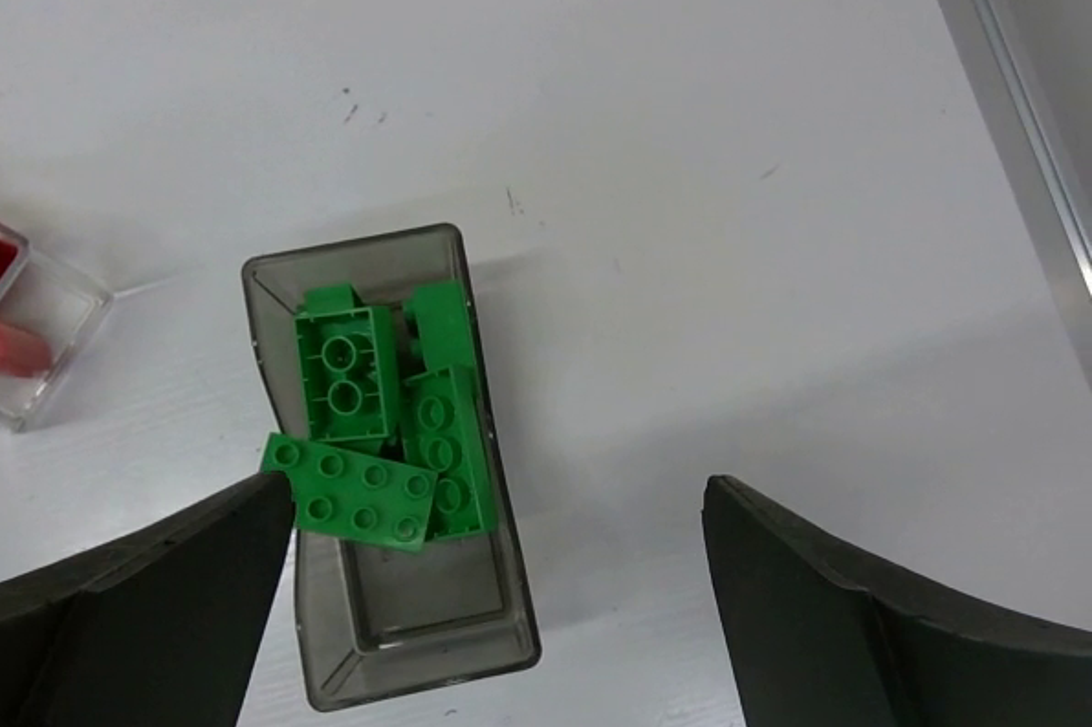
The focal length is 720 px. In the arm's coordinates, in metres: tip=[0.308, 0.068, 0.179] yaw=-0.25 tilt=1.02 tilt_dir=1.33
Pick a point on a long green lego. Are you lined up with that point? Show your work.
Long green lego: at (356, 497)
Where the gripper would land if lowered vertically: (511, 500)
Offset right in the image ≈ -0.056 m
Offset up in the image ≈ 0.000 m
Image right, in the arm's axes = (cos(yaw), sin(yaw)) = (cos(-0.25), sin(-0.25)) = (0.969, -0.247)
Image up, in the arm's axes = (-sin(yaw), cos(yaw)) = (0.247, 0.969)
Move = offset right * image right + offset up * image up = -0.056 * (0.969, -0.247) + 0.000 * (0.247, 0.969) = (-0.054, 0.014) m
Goal = tip + move = (0.308, 0.068) + (-0.054, 0.014) = (0.254, 0.082) m
Distance to move = sqrt((-0.054)^2 + 0.014^2) = 0.056 m
Lined up (within 0.02 m)? 0.056 >= 0.02, so no
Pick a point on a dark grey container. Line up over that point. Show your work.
Dark grey container: at (393, 623)
Where the gripper would land if lowered vertically: (511, 500)
Offset right in the image ≈ -0.050 m
Offset up in the image ≈ -0.052 m
Image right, in the arm's axes = (cos(yaw), sin(yaw)) = (cos(-0.25), sin(-0.25)) = (0.969, -0.247)
Image up, in the arm's axes = (-sin(yaw), cos(yaw)) = (0.247, 0.969)
Move = offset right * image right + offset up * image up = -0.050 * (0.969, -0.247) + (-0.052) * (0.247, 0.969) = (-0.061, -0.038) m
Goal = tip + move = (0.308, 0.068) + (-0.061, -0.038) = (0.247, 0.030) m
Distance to move = sqrt((-0.061)^2 + (-0.038)^2) = 0.072 m
Already lined up (within 0.02 m)? 0.072 >= 0.02, so no
